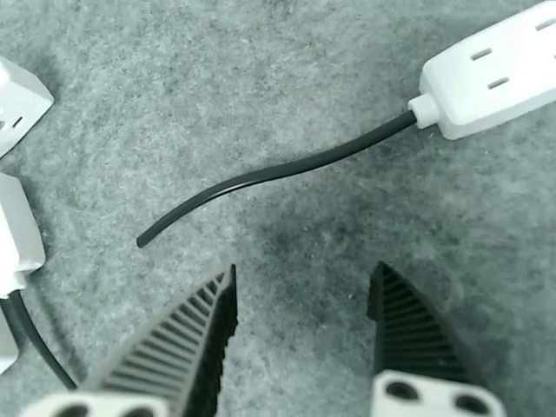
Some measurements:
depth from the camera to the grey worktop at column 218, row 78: It's 0.160 meters away.
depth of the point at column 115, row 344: It's 0.158 meters away.
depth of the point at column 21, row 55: It's 0.186 meters away.
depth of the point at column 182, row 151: It's 0.161 meters away.
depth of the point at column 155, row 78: It's 0.167 meters away.
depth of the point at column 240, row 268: It's 0.149 meters away.
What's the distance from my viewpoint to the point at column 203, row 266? That's 0.153 meters.
